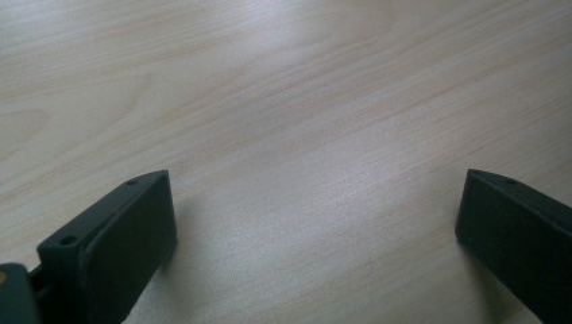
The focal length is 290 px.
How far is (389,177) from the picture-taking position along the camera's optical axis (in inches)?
4.84

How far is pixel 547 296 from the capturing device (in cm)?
6.3

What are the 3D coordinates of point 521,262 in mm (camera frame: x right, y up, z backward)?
(55, -24, -68)

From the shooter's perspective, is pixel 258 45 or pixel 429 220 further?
pixel 258 45

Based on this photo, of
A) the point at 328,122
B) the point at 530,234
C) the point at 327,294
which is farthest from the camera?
the point at 328,122

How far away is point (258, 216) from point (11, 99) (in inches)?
5.19

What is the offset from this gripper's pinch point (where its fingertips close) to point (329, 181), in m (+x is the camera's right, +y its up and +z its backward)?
(0.008, -0.001, -0.008)

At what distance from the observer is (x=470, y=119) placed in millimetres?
136

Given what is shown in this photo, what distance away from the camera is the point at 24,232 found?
4.38 inches

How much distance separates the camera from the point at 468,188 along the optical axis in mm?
85

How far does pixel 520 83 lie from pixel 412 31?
59 millimetres

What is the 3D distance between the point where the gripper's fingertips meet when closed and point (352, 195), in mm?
19

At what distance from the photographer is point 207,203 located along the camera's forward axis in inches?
4.62

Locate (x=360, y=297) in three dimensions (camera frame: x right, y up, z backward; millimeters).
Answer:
(26, -48, -103)

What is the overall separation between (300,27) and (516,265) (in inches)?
5.58

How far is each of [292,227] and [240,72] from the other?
0.266 feet

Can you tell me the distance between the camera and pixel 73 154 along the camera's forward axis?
0.412ft

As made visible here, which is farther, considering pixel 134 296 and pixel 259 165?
pixel 259 165

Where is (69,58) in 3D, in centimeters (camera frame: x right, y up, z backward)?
(-11.1, 5.3, -14.9)

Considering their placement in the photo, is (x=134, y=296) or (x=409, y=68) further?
(x=409, y=68)

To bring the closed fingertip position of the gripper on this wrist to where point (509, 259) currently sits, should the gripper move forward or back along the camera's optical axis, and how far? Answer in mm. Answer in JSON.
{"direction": "back", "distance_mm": 42}

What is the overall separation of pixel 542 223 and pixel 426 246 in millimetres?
52

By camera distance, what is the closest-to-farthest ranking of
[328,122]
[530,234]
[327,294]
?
[530,234] < [327,294] < [328,122]

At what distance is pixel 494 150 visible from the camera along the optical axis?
12.9cm

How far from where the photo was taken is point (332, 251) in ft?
0.36

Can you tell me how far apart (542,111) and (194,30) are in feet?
0.59

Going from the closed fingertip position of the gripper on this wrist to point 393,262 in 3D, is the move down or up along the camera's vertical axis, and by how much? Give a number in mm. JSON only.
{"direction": "down", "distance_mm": 30}
